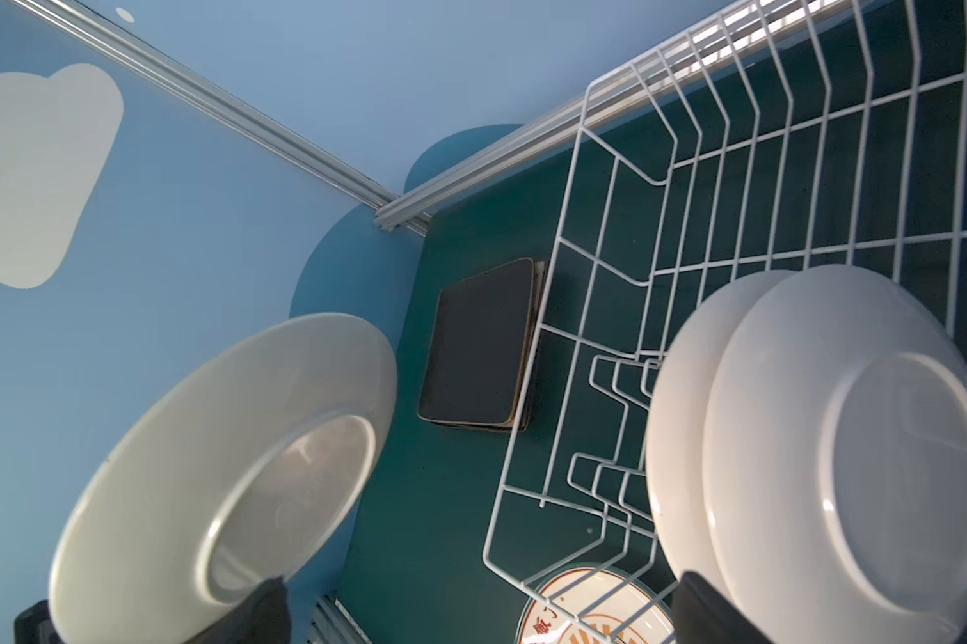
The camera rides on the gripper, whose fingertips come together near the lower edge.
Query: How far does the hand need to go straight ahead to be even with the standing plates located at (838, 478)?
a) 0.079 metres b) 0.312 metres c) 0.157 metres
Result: a)
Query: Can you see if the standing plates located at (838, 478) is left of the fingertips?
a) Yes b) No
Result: b)
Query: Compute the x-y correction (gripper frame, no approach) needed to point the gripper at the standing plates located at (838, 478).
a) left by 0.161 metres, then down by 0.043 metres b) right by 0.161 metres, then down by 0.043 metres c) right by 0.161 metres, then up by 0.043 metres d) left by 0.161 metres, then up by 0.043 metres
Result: b)
